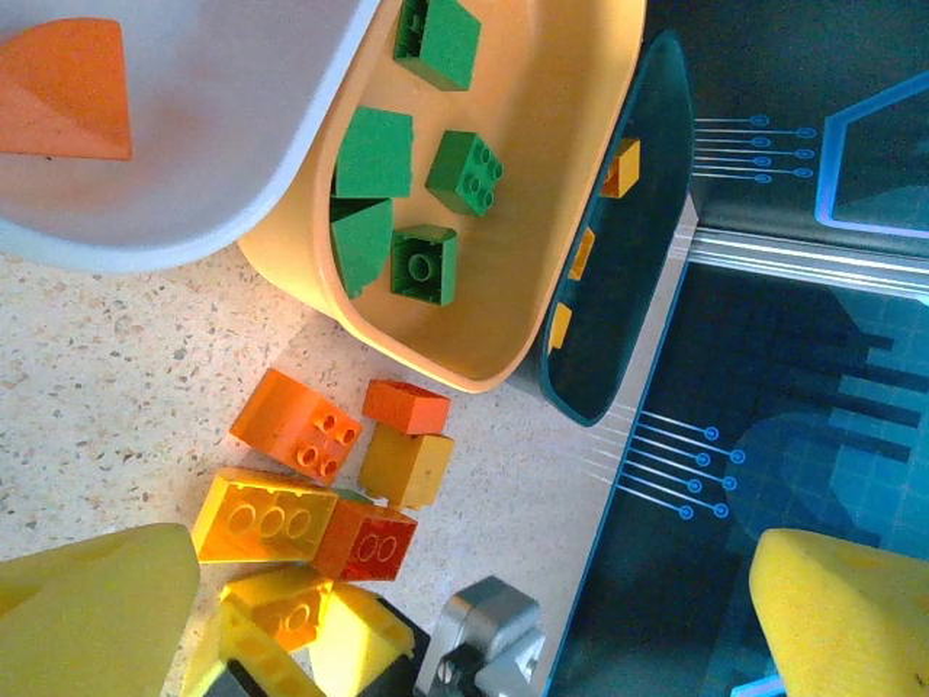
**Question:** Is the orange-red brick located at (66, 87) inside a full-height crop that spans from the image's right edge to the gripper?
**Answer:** No.

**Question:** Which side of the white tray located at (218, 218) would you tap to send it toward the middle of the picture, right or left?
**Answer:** Left.

